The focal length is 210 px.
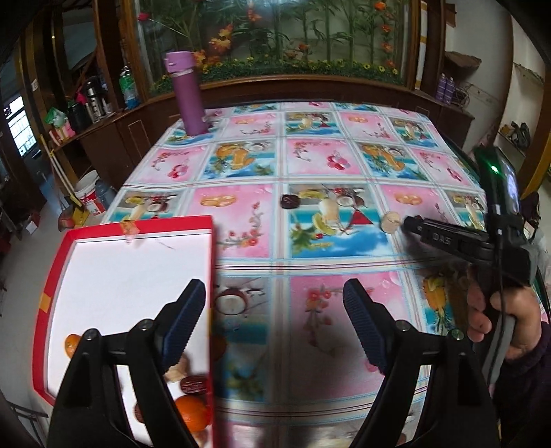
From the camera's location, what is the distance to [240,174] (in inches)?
13.09

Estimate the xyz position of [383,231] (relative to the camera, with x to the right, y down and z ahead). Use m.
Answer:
(0.140, 0.005, 0.243)

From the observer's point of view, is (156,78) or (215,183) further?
(156,78)

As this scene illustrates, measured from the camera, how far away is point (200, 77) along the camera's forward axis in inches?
39.20

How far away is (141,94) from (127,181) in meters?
1.160

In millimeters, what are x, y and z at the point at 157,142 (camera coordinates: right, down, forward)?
(-277, -202, 424)

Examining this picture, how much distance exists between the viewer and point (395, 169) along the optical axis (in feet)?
1.077

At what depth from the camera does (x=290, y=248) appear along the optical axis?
0.773ft

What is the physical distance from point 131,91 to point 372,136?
55.35 inches

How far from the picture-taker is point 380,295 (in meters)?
0.190

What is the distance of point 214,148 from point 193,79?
7.11 inches

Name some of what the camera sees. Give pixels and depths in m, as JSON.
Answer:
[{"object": "purple flask", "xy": [187, 92], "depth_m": 0.378}, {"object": "red box", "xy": [103, 232], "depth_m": 0.232}, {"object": "date", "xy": [194, 384], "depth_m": 0.128}]

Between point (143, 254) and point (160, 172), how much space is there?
20.1cm

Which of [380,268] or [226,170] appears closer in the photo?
[380,268]

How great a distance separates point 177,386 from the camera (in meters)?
0.134

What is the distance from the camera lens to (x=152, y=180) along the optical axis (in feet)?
1.126

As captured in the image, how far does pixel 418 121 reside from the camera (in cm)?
45.8

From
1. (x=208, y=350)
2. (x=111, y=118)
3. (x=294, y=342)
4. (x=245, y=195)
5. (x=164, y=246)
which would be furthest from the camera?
(x=111, y=118)
